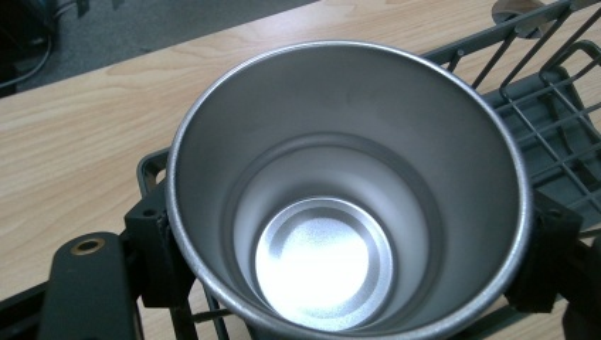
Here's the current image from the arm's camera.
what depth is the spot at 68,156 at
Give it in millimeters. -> Close to 223 mm.
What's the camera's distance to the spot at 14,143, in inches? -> Maybe 9 in.
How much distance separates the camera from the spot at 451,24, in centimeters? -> It's 25 cm away.
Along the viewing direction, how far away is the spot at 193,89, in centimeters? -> Estimated at 24 cm.
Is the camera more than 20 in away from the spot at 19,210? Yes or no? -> No.
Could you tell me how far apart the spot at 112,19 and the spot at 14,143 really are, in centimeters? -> Close to 117 cm.
